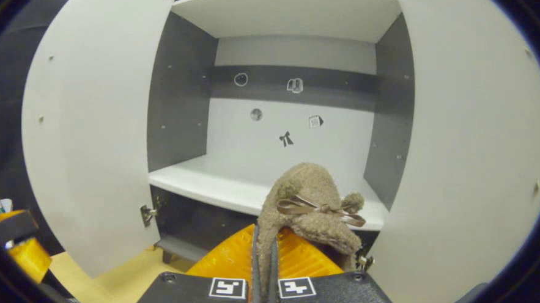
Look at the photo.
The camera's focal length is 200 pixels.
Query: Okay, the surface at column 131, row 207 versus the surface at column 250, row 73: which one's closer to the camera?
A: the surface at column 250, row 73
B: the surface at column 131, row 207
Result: B
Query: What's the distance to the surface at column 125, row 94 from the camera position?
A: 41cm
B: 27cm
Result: B
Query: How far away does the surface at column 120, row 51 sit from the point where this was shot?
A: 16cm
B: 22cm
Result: B
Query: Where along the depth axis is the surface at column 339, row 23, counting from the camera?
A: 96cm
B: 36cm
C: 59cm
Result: B
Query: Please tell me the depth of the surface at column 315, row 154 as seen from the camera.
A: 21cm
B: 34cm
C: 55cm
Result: C
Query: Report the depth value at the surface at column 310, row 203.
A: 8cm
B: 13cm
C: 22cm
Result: B
